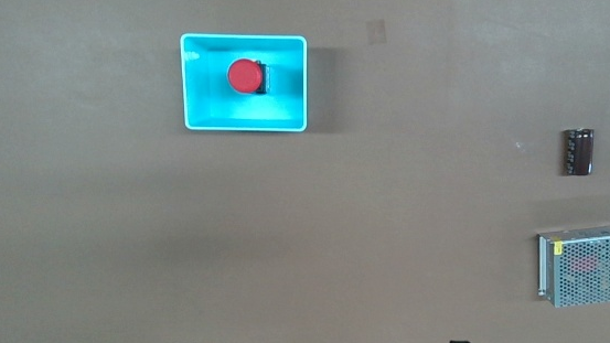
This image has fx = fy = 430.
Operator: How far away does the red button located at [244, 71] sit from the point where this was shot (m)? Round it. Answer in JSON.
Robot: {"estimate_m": 0.48}
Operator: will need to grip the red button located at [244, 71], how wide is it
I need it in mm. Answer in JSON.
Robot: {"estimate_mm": 40}
